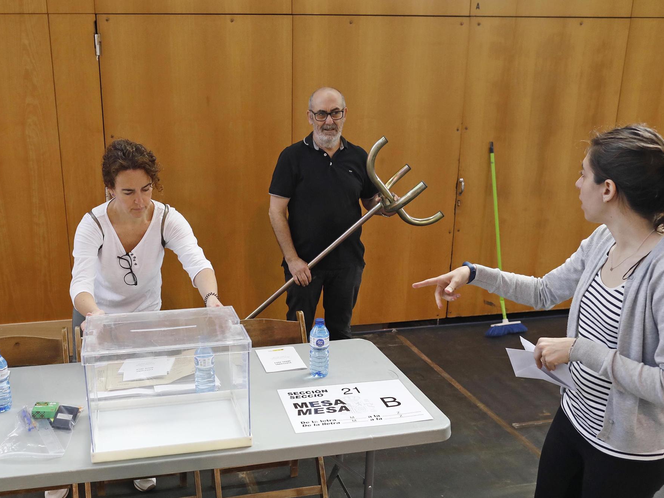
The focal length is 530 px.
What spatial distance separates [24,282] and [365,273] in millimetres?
2318

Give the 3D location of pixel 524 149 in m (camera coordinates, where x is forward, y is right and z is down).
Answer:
(4.07, 1.49, -0.77)

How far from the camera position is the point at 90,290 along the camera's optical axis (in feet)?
7.05

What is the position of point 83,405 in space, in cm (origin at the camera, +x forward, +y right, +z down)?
(168, -78, 49)

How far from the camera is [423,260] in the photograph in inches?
162

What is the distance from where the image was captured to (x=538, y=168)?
4.14m

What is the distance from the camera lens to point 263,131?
360 cm

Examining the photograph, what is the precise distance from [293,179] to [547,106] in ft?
7.33

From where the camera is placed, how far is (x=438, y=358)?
3738 mm

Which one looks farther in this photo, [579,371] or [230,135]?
[230,135]

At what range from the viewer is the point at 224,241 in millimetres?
3714

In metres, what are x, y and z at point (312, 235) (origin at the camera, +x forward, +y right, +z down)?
(3.00, -0.11, -0.08)

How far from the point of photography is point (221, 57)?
11.3 ft

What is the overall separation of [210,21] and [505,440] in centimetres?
303

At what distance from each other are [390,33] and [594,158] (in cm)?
259

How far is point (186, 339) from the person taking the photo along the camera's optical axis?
1590mm

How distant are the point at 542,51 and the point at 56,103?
3.36 meters

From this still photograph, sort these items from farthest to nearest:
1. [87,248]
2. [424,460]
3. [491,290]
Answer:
[424,460]
[87,248]
[491,290]

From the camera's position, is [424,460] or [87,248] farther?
[424,460]

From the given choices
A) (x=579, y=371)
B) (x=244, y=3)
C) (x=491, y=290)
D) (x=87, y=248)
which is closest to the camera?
(x=579, y=371)

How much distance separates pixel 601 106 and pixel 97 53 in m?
3.62

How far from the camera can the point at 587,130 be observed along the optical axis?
13.5 feet

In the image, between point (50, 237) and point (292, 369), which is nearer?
point (292, 369)
